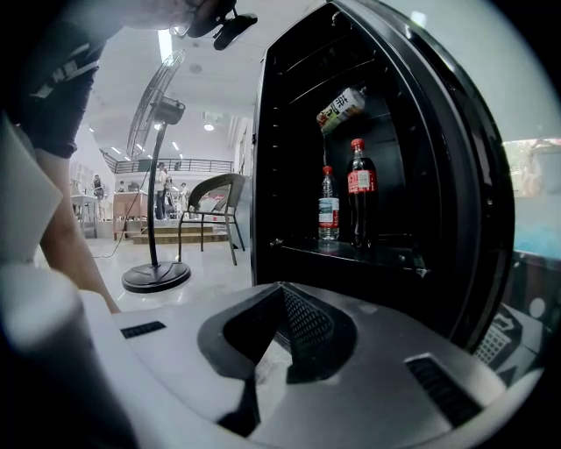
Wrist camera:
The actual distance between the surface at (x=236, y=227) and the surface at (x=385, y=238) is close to 1.20 meters.
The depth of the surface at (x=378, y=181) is 0.37 meters.
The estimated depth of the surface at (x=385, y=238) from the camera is 0.35 meters.
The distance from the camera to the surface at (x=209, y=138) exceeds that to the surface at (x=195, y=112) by 1.18 meters.
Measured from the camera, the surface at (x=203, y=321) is 0.05 meters away.
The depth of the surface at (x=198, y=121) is 3.82 meters.
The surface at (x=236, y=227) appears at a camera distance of 1.27 meters.
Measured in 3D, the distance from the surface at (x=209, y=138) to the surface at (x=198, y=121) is 0.82 meters.
